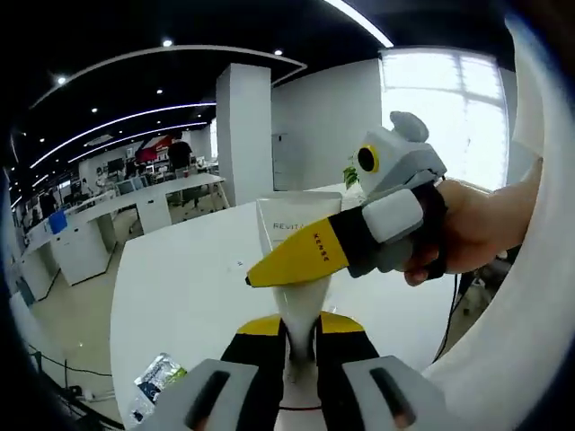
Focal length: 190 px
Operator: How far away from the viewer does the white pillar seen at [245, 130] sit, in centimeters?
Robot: 242.1 centimeters
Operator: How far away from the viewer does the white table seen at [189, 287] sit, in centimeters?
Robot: 47.0 centimeters
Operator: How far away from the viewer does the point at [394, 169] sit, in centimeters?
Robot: 12.9 centimeters
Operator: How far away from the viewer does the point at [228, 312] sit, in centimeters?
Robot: 40.4 centimeters
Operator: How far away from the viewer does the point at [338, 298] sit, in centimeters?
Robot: 44.1 centimeters
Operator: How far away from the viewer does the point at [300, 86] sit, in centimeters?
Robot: 272.3 centimeters
